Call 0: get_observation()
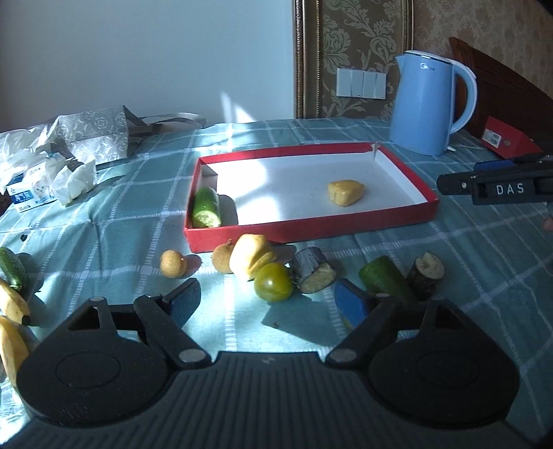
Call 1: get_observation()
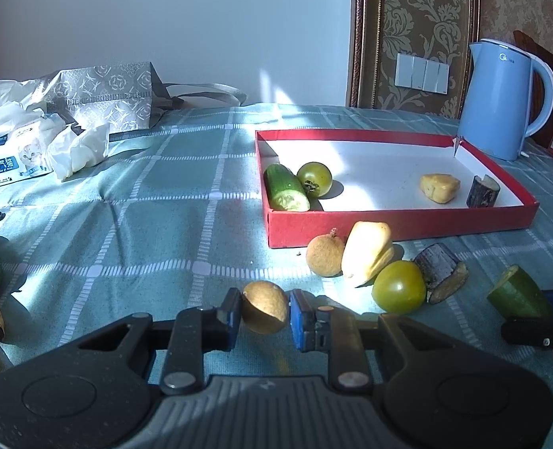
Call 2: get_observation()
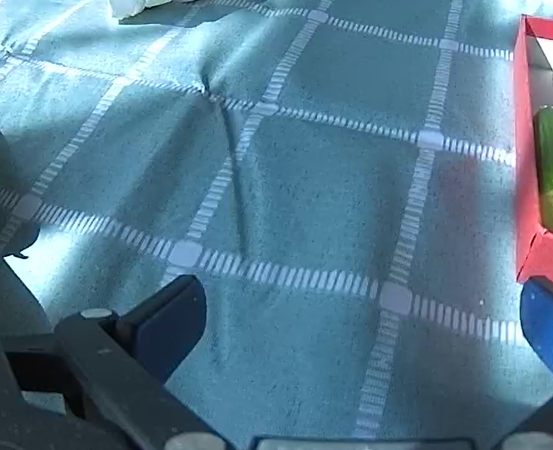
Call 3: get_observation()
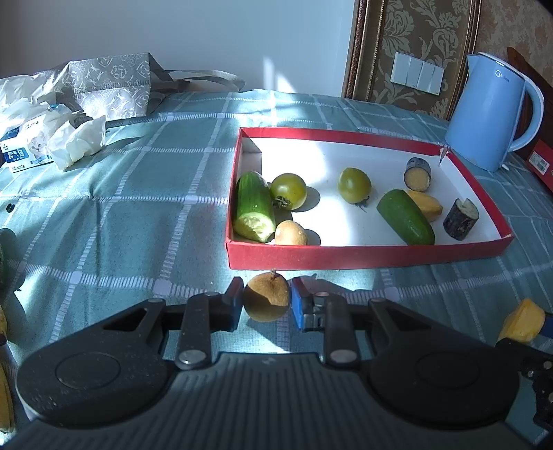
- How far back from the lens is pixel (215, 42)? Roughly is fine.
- about 563 millimetres
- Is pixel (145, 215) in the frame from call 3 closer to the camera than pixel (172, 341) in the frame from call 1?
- nope
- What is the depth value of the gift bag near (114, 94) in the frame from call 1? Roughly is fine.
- about 414 millimetres
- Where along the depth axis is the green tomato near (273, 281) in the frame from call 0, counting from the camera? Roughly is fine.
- about 209 millimetres
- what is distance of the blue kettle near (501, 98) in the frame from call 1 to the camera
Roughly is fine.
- about 405 millimetres
